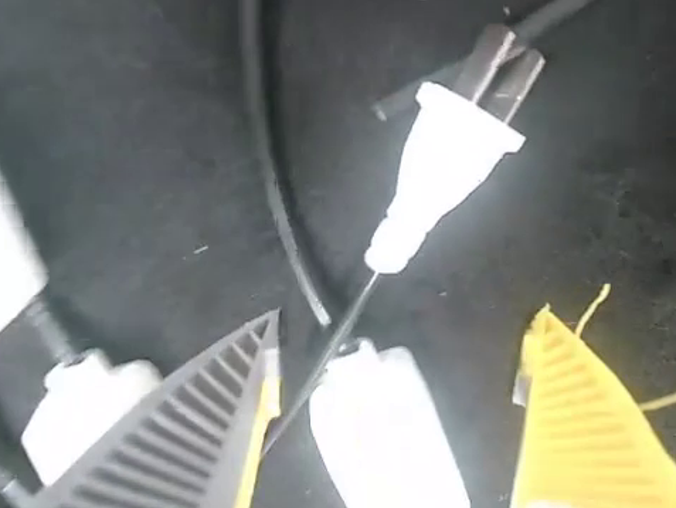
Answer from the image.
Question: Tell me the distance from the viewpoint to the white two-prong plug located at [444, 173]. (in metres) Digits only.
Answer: 0.133

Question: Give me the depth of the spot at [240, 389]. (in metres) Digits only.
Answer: 0.105

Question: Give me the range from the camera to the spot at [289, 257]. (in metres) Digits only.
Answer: 0.153

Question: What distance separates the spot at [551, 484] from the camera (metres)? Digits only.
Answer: 0.084

